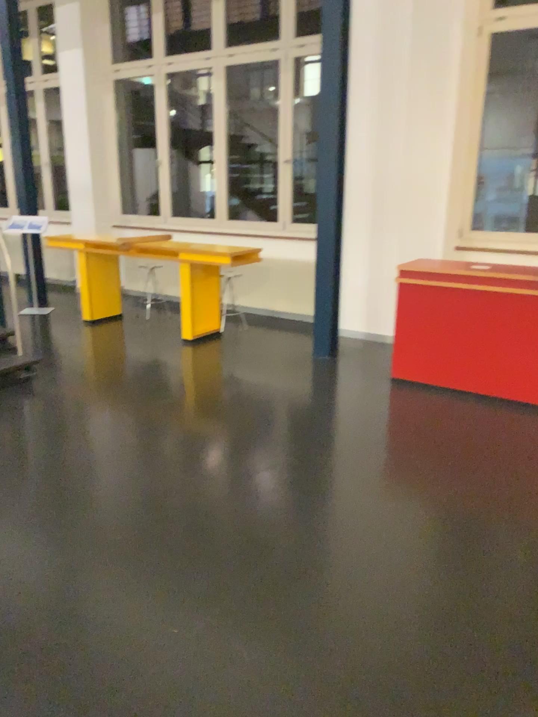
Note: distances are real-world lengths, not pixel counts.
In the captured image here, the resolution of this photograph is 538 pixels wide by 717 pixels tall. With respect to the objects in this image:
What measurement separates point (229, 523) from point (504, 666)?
1.20 metres

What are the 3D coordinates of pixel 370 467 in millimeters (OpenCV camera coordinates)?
(538, 618, 3121)

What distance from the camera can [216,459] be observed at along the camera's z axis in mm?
3201

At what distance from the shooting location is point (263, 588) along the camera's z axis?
7.19ft

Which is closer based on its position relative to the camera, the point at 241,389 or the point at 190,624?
the point at 190,624

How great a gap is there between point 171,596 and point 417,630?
2.85 feet

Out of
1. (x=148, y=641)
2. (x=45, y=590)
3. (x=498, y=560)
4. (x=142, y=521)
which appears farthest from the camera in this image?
(x=142, y=521)

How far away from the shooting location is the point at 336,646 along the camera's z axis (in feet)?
6.28

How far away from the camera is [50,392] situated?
165 inches

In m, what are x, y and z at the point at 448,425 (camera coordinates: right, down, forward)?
(1.12, 0.47, 3.67)

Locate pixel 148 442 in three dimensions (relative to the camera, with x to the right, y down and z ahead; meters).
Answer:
(-0.69, 0.53, 3.40)

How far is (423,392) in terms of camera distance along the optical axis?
426 centimetres

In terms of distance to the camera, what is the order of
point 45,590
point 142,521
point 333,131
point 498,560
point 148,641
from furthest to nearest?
point 333,131 > point 142,521 > point 498,560 > point 45,590 > point 148,641

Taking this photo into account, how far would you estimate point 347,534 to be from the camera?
2.53 meters

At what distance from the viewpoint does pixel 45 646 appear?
1.91m

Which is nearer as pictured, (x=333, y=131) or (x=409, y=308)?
(x=409, y=308)

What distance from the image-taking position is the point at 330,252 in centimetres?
493

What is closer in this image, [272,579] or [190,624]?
[190,624]

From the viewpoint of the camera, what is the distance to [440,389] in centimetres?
429

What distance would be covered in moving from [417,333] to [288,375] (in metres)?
1.01

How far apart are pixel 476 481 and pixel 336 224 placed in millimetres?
2634

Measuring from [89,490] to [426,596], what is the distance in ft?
5.34

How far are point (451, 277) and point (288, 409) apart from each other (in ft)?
4.83
